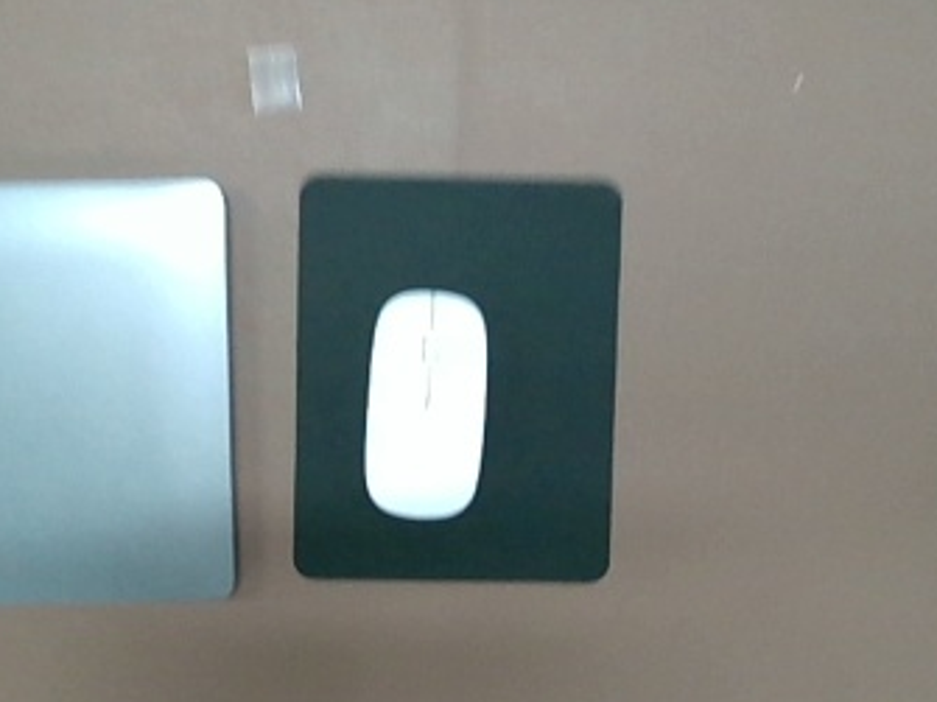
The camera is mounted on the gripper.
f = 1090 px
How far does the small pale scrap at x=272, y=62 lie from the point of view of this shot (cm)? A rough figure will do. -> ~54 cm
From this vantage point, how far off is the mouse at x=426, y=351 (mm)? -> ~553 mm
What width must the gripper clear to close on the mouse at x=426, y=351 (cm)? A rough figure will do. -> ~6 cm
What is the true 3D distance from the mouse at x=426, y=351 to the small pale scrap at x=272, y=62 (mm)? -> ~164 mm
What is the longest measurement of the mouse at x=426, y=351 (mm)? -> ~118 mm
